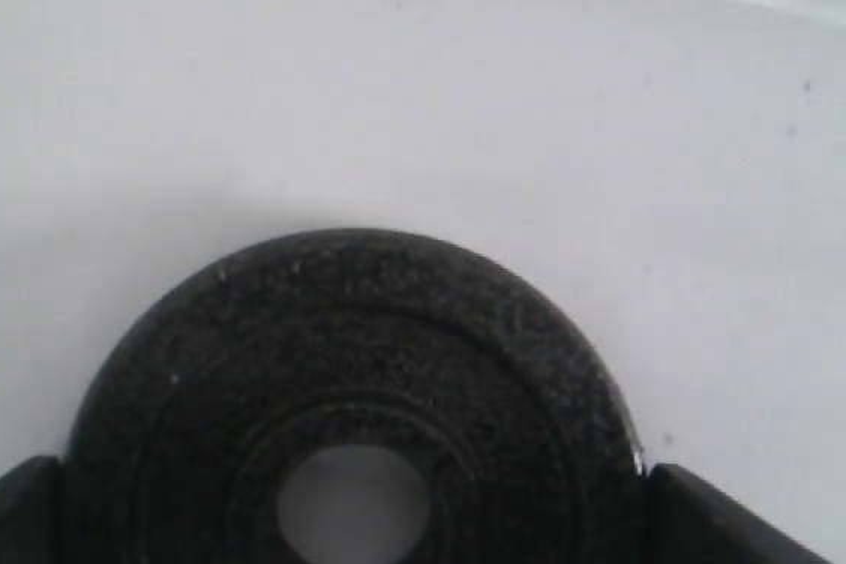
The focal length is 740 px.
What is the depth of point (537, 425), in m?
0.113
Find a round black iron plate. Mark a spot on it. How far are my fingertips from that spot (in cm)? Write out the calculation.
Where the fingertips would meet: at (360, 512), depth ≈ 12.0 cm
Round black iron plate: at (314, 341), depth ≈ 11.2 cm
Ahead = object depth − fingertip depth = 11.2 − 12.0 = -0.8 cm
Right of the fingertips ≈ -0.7 cm
Down from the fingertips ≈ -2.8 cm
Total distance = √(ahead² + right² + down²) = √((-0.8)² + (-0.7)² + (-2.8)²) = 3.0 cm
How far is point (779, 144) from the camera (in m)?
0.120
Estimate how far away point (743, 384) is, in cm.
12.5
